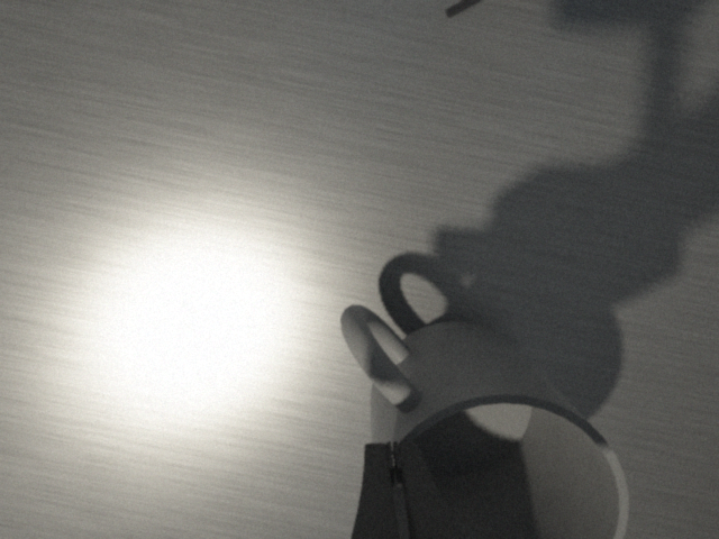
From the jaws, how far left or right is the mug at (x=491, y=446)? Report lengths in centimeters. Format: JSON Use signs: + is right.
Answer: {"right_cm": 5.6}
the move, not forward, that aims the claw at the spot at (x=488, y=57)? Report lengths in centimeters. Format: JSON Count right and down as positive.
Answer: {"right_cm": 4.7, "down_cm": -14.1}
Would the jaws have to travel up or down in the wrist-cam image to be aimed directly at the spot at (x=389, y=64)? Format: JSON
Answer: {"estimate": "up"}
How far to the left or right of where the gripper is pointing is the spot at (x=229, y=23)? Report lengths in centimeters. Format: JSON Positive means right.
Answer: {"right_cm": -6.7}
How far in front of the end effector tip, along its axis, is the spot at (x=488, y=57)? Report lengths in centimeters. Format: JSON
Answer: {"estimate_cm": 8.1}
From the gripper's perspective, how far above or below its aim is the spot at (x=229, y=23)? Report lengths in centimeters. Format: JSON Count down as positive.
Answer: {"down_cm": -15.6}
